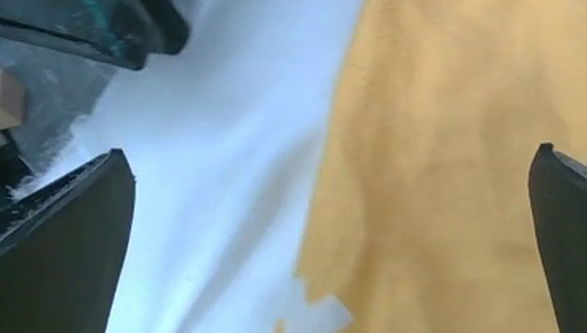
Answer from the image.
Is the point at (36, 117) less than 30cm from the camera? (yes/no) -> no
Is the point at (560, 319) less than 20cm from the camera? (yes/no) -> yes
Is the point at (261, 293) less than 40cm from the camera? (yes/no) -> yes
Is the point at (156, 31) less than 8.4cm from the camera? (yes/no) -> no
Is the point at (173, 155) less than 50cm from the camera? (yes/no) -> yes
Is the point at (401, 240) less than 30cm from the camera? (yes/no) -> yes
